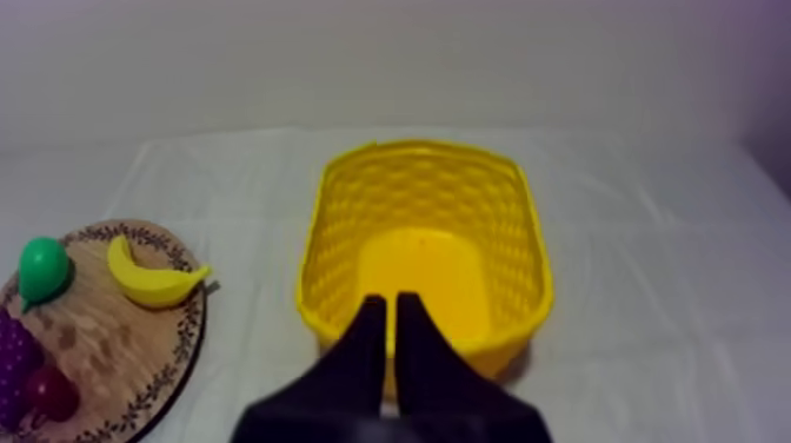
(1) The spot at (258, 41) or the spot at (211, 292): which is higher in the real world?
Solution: the spot at (258, 41)
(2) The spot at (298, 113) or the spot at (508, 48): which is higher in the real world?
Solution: the spot at (508, 48)
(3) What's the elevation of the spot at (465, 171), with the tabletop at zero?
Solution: 3.0in
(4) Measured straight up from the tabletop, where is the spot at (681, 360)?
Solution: 0.0in
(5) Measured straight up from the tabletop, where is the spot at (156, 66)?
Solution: 4.2in
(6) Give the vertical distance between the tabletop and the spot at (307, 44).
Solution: 4.6in
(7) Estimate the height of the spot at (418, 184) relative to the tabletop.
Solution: 2.3in
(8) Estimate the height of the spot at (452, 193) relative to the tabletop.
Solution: 2.0in
